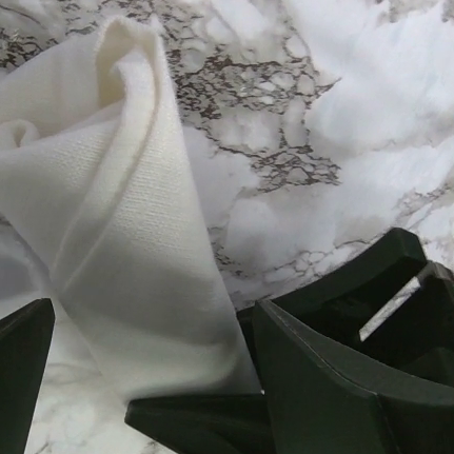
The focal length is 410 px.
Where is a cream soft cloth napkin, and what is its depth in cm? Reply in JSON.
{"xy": [74, 146], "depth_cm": 11.3}
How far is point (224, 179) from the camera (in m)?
0.185
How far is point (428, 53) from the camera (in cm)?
22.3
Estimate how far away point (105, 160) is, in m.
0.115
